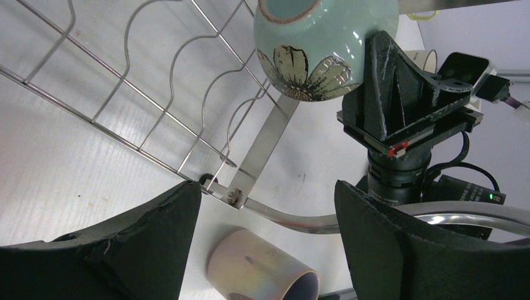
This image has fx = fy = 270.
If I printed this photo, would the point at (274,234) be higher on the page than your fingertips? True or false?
false

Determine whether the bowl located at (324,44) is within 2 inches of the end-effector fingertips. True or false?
false

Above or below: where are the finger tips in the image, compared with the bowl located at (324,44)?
below

